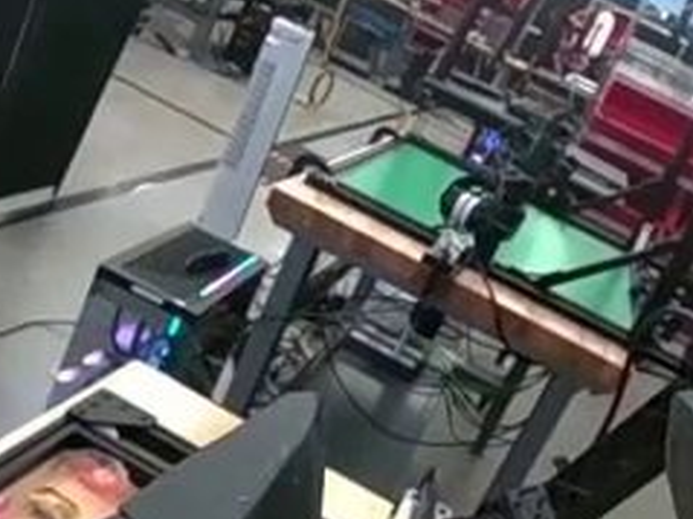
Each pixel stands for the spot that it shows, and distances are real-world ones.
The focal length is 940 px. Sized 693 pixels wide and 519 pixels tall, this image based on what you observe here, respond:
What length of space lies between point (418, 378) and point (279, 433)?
9.278 feet

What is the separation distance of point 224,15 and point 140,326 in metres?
4.252

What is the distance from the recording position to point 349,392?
9.029 ft

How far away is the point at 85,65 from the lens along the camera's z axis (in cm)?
326.4

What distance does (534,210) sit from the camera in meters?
2.379

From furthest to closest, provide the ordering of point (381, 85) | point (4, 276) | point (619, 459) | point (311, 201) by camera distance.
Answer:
point (381, 85)
point (4, 276)
point (311, 201)
point (619, 459)

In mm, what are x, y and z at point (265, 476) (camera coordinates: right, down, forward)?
(-7, 19, 81)

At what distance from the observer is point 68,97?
328.4 cm

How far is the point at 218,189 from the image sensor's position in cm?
348.5

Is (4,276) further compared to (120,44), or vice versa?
(120,44)

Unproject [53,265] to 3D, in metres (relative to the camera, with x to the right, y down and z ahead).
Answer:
(-0.927, 0.020, 3.080)

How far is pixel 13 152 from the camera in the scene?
10.403 ft

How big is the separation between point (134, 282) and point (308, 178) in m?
0.412

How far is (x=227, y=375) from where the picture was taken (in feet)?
7.119

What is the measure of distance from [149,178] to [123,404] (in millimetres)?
3391

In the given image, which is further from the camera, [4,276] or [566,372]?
[4,276]

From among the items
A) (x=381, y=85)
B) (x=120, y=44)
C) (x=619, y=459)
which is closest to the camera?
(x=619, y=459)

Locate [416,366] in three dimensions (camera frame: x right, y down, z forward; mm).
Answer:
(216, 327, 2856)

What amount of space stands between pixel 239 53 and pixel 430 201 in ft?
13.411

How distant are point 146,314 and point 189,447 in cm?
111.2

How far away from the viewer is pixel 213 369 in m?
2.120

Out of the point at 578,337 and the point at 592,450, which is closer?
the point at 592,450

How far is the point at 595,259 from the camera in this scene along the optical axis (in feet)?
7.238
